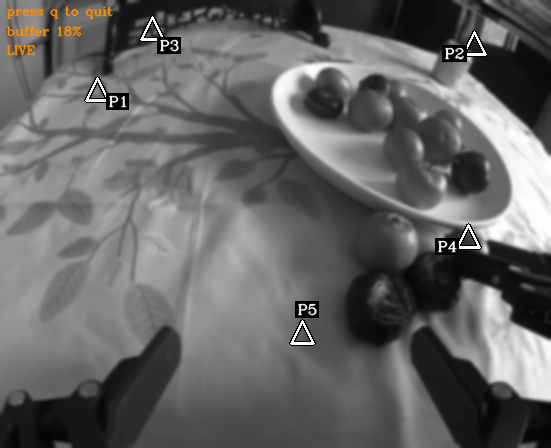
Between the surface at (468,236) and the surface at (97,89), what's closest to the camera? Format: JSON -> {"result": "surface at (468,236)"}
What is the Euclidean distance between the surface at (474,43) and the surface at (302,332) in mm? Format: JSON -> {"result_mm": 2953}
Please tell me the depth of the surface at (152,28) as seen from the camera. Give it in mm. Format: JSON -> {"result_mm": 386}
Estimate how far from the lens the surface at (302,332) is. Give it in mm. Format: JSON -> {"result_mm": 152}
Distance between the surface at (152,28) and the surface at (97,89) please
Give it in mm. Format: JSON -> {"result_mm": 166}
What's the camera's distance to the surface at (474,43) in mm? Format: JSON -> {"result_mm": 1822}
